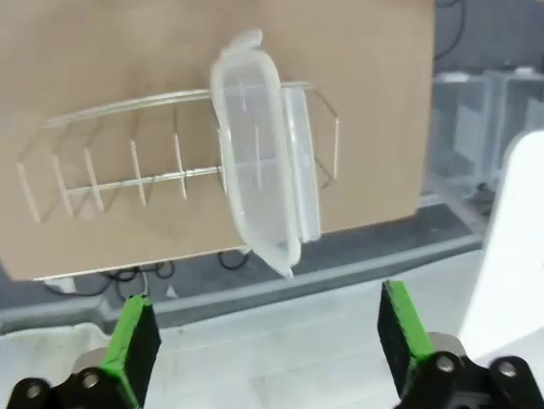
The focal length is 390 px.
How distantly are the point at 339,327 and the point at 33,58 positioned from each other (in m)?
1.552

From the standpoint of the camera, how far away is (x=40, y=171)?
41.5 cm

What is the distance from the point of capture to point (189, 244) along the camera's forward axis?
491 mm

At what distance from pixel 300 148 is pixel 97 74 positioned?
244 millimetres

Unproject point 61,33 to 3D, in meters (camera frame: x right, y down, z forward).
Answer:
(-0.224, -0.181, 0.350)

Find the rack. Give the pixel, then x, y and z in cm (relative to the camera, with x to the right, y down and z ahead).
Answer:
(104,160), at (-19.2, -5.1, 42.5)

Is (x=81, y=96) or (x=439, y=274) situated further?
(x=439, y=274)

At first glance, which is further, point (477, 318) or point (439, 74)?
point (439, 74)

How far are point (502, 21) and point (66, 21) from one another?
1581mm

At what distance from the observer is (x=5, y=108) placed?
0.371 meters

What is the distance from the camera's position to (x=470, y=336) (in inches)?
30.45

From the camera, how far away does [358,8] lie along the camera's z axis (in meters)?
0.389

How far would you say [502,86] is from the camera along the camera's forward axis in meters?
1.341

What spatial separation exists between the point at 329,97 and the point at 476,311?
1.906 ft

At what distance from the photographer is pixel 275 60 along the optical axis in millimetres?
405

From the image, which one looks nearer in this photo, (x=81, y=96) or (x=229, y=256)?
(x=81, y=96)

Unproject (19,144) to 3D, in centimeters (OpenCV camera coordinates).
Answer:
(-29.8, -7.2, 39.4)

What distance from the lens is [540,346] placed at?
1.311m

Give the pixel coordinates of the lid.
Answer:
(256, 160)
